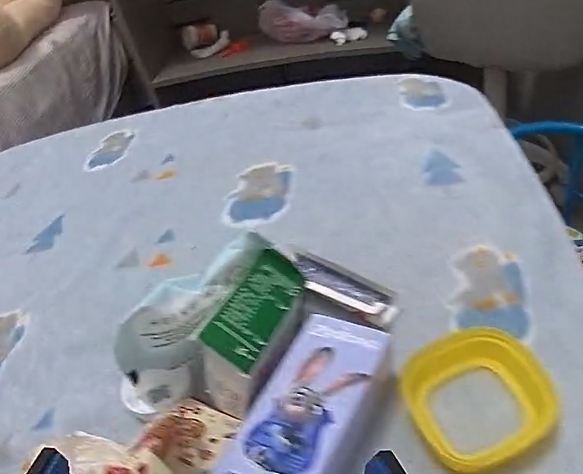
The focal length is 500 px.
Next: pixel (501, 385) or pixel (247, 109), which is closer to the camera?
pixel (501, 385)
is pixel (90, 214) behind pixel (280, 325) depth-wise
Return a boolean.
true
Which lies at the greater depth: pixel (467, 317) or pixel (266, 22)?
pixel (266, 22)
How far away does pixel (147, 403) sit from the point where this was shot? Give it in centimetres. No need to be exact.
approx. 25 centimeters
